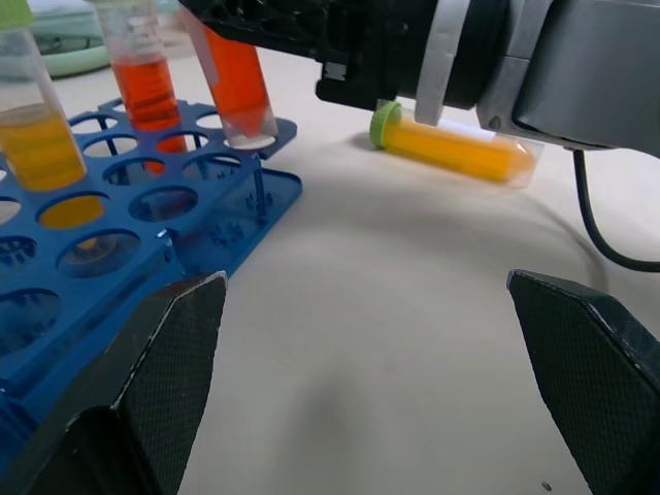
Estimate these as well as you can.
Find which of pixel x=124, y=44 and the yellow tube at x=454, y=140 lies farther from the camera.
Answer: yellow tube at x=454, y=140
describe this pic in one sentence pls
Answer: A wrist-camera view of a white table with a blue rack holding tubes of red and yellow liquid, a capped tube of orange-yellow liquid lying on its side, and another black and grey robot gripper at the top.
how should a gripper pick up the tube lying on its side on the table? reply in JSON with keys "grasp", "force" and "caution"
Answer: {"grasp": "close the fingers across the tube's body, on either side of its long axis", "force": "gentle but firm enough to stop it slipping", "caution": "it could roll, and the other arm is right next to it"}
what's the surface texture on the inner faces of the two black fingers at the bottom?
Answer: They have a fine grid-like, mesh-looking texture.
Need depth of pixel x=566, y=282 from the camera. (in cm) Digits only.
Answer: 8.5
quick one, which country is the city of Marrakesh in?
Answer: Marrakesh is in Morocco.
